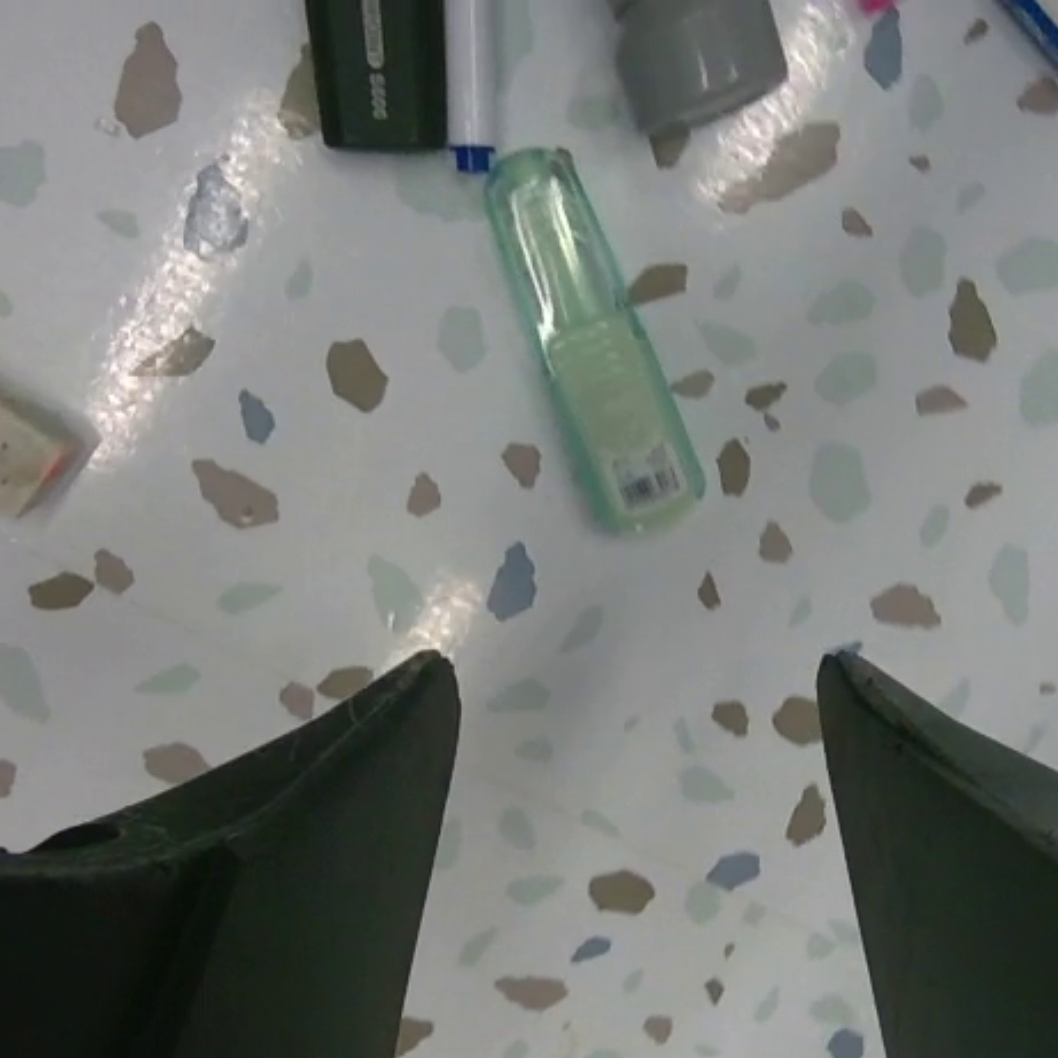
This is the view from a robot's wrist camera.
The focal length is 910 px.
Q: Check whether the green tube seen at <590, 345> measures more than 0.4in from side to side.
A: yep
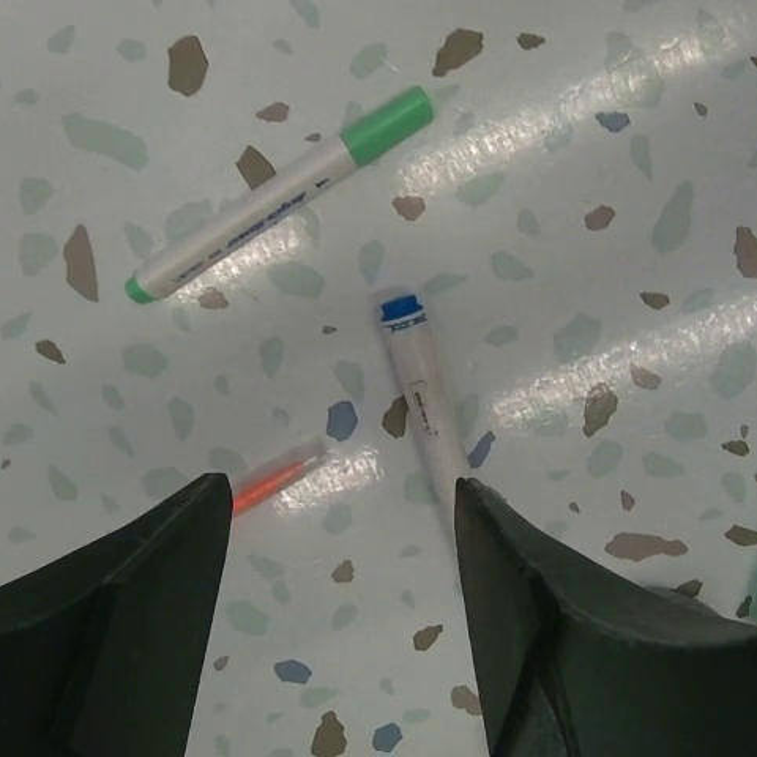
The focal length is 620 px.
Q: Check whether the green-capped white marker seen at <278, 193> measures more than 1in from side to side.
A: nope
